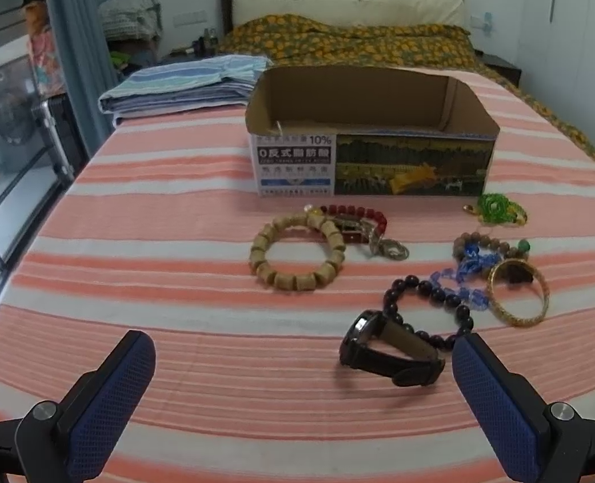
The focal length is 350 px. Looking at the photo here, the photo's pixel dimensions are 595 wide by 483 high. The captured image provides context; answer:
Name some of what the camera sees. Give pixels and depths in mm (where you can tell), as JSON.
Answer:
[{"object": "gold bangle", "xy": [519, 295]}, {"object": "red bead bracelet", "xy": [358, 214]}, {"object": "black wristwatch", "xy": [386, 351]}, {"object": "wooden bead bracelet", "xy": [298, 252]}, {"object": "striped bedspread", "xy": [169, 325], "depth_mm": 271}, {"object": "open cardboard box", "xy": [372, 137], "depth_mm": 340}]

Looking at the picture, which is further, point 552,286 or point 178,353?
point 552,286

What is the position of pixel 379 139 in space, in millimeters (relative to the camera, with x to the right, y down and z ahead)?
(84, -104, 342)

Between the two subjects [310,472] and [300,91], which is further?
[300,91]

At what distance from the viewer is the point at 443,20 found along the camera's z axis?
201.2 centimetres

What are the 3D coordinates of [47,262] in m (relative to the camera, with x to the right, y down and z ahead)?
(-0.280, 0.025, 0.324)

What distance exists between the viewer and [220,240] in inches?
13.66

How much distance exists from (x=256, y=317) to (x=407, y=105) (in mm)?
410

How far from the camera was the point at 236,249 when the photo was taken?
1.101 feet

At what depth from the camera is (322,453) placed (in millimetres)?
196

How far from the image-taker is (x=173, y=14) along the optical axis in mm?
2097

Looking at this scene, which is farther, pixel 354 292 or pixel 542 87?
pixel 542 87

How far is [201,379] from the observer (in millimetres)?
237

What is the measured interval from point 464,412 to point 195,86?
2.053ft

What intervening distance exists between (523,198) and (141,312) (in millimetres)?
455

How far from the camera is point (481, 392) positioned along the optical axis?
0.084m

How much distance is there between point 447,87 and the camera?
475mm

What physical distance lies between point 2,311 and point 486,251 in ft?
1.675
